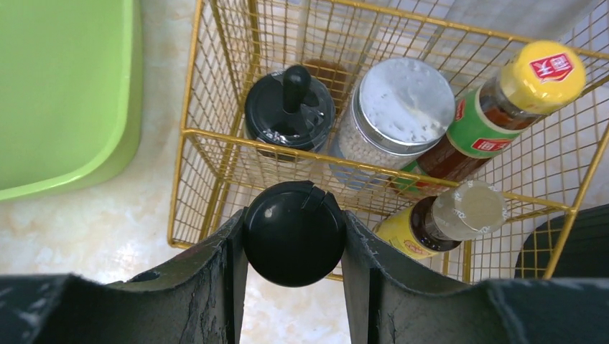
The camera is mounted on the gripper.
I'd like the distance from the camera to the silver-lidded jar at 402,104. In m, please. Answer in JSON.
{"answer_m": 0.173}
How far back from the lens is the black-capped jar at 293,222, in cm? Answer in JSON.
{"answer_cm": 11.9}
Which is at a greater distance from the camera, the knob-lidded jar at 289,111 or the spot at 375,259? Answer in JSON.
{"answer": "knob-lidded jar at 289,111"}
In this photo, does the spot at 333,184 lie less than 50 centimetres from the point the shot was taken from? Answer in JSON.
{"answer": true}
